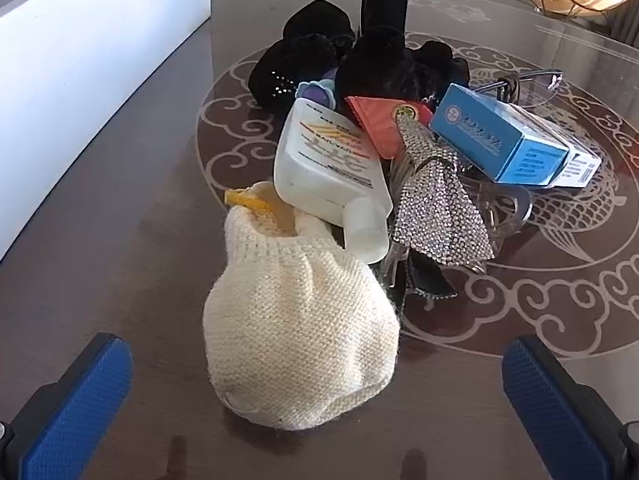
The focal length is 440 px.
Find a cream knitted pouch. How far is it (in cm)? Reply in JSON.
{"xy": [302, 327], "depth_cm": 12.3}
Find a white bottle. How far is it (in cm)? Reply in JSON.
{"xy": [326, 170], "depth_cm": 17.4}
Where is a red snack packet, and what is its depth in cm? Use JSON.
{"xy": [374, 112], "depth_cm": 22.0}
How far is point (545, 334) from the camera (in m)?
0.171
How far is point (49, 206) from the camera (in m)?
0.204
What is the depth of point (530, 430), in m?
0.089
